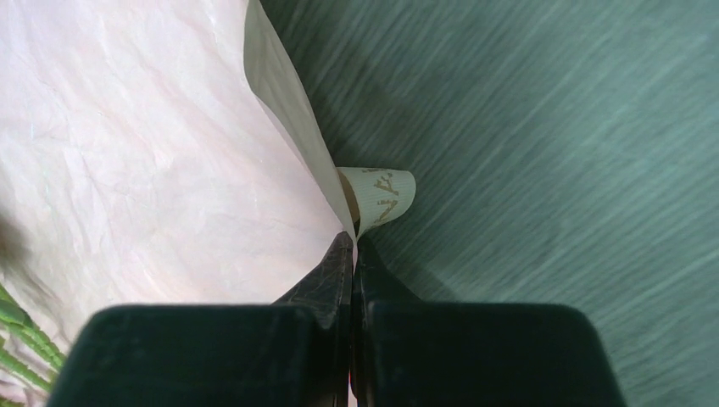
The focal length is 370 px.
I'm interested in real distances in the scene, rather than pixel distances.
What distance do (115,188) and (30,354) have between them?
188mm

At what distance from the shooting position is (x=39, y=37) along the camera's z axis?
0.177 meters

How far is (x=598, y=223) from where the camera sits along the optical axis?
0.118 m

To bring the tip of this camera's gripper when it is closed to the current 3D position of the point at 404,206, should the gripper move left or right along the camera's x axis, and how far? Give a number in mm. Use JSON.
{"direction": "right", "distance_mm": 19}

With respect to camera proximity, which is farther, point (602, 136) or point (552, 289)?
point (552, 289)

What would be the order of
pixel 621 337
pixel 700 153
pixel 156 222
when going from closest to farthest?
pixel 700 153
pixel 621 337
pixel 156 222

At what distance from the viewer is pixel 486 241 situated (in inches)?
5.22

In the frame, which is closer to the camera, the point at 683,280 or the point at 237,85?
the point at 683,280

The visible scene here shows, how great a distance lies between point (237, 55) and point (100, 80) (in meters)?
0.086

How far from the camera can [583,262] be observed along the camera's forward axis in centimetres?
12.3

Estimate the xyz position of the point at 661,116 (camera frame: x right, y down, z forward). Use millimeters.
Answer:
(85, -25, 103)

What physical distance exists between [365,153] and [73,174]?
0.581 ft

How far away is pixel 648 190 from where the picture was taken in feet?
0.360

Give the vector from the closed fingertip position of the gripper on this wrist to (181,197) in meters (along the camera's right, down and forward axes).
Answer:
(-0.084, -0.021, 0.027)

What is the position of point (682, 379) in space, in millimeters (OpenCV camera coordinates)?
(111, 60, 126)

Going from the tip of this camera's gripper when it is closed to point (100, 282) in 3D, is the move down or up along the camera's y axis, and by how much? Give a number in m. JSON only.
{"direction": "down", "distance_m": 0.032}

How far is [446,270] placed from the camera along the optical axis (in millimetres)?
142

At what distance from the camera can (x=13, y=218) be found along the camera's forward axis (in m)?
0.238

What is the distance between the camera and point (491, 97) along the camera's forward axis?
0.116 m

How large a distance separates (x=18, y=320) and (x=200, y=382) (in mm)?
338

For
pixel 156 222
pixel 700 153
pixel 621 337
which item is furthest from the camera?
pixel 156 222

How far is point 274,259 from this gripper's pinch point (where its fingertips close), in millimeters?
43

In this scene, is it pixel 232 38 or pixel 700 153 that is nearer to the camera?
pixel 700 153

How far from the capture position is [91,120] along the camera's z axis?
18.5cm

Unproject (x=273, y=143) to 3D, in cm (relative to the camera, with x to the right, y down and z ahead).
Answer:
(-3.6, -2.5, 14.9)

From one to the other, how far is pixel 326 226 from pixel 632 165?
108 millimetres
